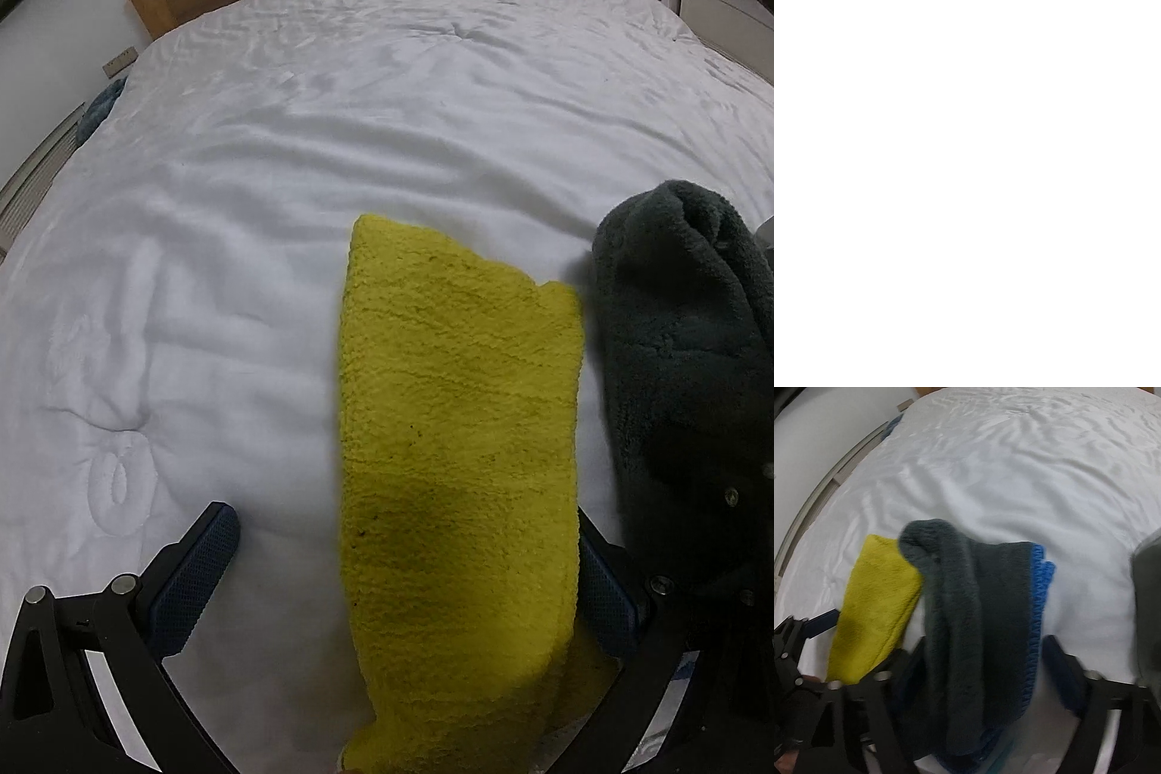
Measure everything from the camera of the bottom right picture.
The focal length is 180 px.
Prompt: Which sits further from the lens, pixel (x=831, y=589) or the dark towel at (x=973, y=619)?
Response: pixel (x=831, y=589)

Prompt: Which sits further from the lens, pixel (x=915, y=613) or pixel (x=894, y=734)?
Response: pixel (x=915, y=613)

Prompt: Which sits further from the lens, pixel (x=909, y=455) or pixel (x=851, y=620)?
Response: pixel (x=909, y=455)

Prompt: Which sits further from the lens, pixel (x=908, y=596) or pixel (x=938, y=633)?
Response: pixel (x=908, y=596)

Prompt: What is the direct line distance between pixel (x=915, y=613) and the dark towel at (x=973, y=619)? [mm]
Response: 48

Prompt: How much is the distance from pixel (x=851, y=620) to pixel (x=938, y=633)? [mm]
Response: 83

